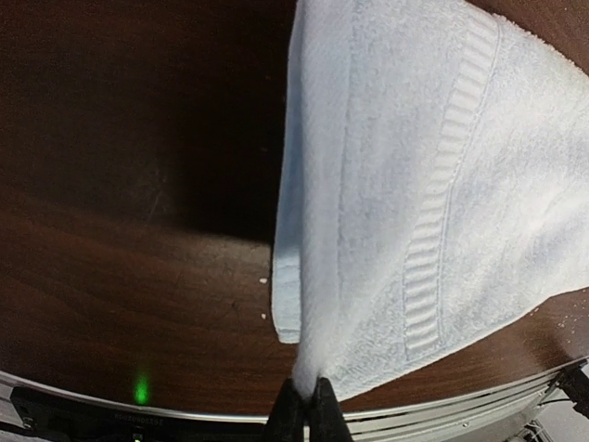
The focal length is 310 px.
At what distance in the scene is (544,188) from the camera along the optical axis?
0.150m

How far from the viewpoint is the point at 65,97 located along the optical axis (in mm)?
85

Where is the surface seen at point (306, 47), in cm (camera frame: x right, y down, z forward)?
(0.4, -5.8, 9.4)

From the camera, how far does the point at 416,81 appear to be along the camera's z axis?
0.355ft

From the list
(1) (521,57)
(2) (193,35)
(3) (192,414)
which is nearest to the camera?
(2) (193,35)

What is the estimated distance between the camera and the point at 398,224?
0.130 meters

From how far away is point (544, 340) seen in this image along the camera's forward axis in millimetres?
285

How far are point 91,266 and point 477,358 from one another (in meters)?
0.309

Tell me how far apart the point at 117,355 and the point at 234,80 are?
0.150 m

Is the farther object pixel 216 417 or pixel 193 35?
pixel 216 417

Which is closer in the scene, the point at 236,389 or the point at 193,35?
the point at 193,35

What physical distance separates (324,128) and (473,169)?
78mm

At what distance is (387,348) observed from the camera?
15.8 centimetres

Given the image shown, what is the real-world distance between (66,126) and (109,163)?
2.3cm

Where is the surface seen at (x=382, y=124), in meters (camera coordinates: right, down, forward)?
(0.033, -0.037, 0.112)

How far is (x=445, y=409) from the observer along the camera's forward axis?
285 mm

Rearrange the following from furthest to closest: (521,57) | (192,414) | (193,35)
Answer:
(192,414) → (521,57) → (193,35)

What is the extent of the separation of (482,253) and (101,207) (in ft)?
0.623

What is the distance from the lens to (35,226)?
10.2 cm

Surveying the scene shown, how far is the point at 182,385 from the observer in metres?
0.163

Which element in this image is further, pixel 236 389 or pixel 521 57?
pixel 236 389

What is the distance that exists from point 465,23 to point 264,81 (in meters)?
0.089

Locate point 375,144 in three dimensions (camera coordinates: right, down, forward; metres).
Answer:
(0.031, -0.029, 0.115)
